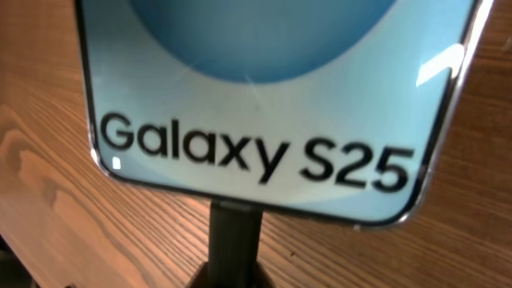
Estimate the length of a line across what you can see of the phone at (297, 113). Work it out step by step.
Physical size: about 7.2 cm
Opposite edges: (88, 113), (451, 113)
Size in pixels = 451 - 88 = 363 px
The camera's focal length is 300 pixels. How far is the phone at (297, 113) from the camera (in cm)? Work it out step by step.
Distance from the camera = focal length * physical size / size in pixels = 300 * 7.2 / 363 = 6.0 cm
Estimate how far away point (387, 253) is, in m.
0.169
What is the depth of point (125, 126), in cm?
6.6
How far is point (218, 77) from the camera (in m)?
0.057
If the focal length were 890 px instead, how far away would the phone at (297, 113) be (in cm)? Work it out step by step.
Distance from the camera = focal length * physical size / size in pixels = 890 * 7.2 / 363 = 17.7 cm
